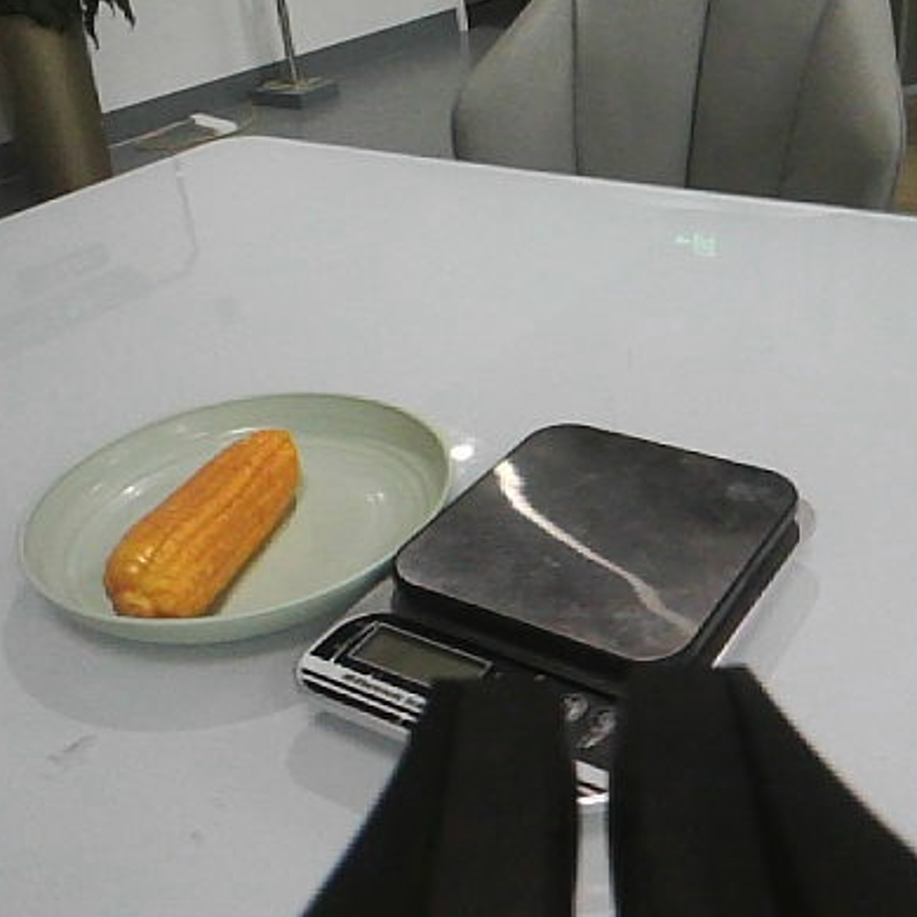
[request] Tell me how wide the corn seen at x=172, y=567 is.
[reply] approx. 4.3 cm
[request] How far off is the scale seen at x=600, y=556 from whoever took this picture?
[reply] approx. 46.9 cm
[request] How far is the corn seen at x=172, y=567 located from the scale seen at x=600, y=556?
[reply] approx. 17.7 cm
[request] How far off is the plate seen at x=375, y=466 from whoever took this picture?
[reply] approx. 59.8 cm
